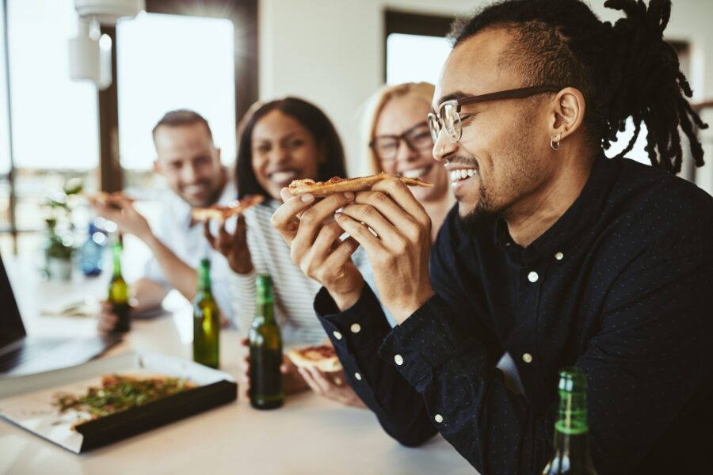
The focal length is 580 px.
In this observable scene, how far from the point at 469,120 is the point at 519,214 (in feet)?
0.79

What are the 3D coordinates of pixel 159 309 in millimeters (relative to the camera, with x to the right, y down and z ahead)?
(-789, 287, 2309)

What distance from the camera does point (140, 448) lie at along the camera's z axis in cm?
111

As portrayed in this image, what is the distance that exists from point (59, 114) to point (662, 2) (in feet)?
16.0

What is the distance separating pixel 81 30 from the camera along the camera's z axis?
2.46 m

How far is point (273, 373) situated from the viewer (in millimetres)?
1312

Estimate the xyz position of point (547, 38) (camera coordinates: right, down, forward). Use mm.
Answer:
(402, -419, 1210)

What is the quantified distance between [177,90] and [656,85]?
447 centimetres

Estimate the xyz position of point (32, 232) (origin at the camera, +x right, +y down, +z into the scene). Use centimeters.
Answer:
(-284, -5, 506)

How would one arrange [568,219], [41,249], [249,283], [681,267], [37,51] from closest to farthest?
[681,267], [568,219], [249,283], [41,249], [37,51]

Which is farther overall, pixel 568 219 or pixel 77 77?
pixel 77 77

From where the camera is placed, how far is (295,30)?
502cm

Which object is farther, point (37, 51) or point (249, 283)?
point (37, 51)

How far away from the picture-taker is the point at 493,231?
53.9 inches

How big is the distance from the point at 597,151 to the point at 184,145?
1842 mm

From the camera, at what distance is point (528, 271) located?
4.02ft

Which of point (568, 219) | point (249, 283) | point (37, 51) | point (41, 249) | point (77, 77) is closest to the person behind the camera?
point (568, 219)

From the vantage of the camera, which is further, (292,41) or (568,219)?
(292,41)

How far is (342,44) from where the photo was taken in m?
5.16

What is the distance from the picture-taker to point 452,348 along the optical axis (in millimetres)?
997

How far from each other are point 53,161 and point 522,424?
5.03 meters

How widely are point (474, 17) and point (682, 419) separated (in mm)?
954

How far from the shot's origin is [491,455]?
95 cm
